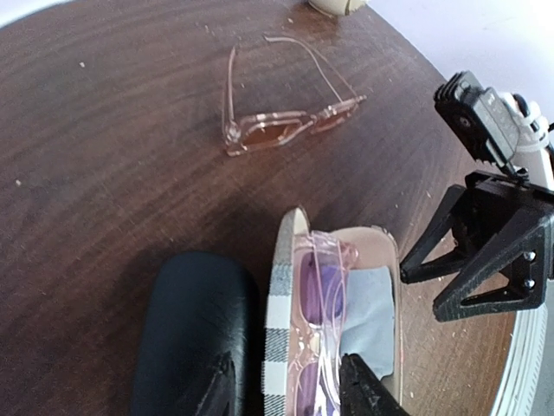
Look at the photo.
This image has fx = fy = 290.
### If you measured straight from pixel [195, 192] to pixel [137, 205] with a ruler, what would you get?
About 4.2 cm

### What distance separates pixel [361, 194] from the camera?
About 26.5 cm

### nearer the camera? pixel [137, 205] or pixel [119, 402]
Pixel [119, 402]

